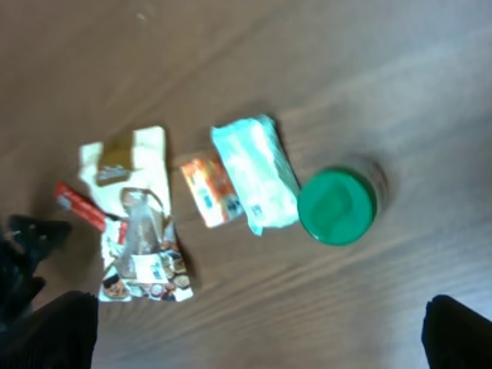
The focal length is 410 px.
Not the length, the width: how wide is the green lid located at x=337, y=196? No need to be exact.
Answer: 62 millimeters
